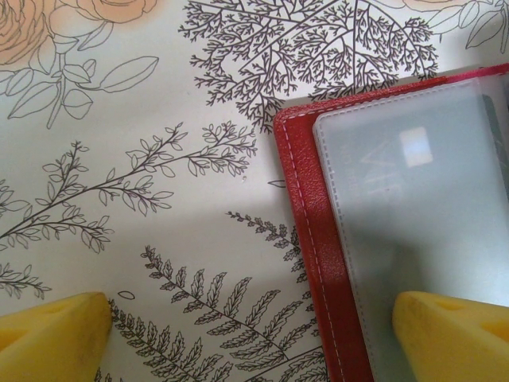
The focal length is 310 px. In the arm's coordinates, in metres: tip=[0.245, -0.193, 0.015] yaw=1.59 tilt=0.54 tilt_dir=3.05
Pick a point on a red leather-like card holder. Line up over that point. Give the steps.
Red leather-like card holder: pixel (306, 239)
Spot straight below the gripper: (262, 301)
Error right in the image ≈ 0.012 m
Error up in the image ≈ 0.020 m
Image right, in the arm's axes = (cos(yaw), sin(yaw)) = (cos(1.59), sin(1.59)) = (-0.019, 1.000)
Image up, in the arm's axes = (-sin(yaw), cos(yaw)) = (-1.000, -0.019)
Move = error right * image right + error up * image up = 0.012 * (-0.019, 1.000) + 0.020 * (-1.000, -0.019) = (-0.020, 0.012) m
Goal = tip + move = (0.245, -0.193) + (-0.020, 0.012) = (0.225, -0.181) m
Length of the move = sqrt((-0.020)^2 + 0.012^2) = 0.023 m
Lined up already (within 0.02 m)? 0.023 >= 0.02, so no
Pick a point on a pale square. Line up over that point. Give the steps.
Pale square: pixel (417, 146)
Spot straight below the gripper: (262, 301)
Error right in the image ≈ 0.048 m
Error up in the image ≈ 0.048 m
Image right, in the arm's axes = (cos(yaw), sin(yaw)) = (cos(1.59), sin(1.59)) = (-0.019, 1.000)
Image up, in the arm's axes = (-sin(yaw), cos(yaw)) = (-1.000, -0.019)
Move = error right * image right + error up * image up = 0.048 * (-0.019, 1.000) + 0.048 * (-1.000, -0.019) = (-0.049, 0.047) m
Goal = tip + move = (0.245, -0.193) + (-0.049, 0.047) = (0.196, -0.146) m
Length of the move = sqrt((-0.049)^2 + 0.047^2) = 0.068 m
Lined up already (within 0.02 m)? 0.068 >= 0.02, so no
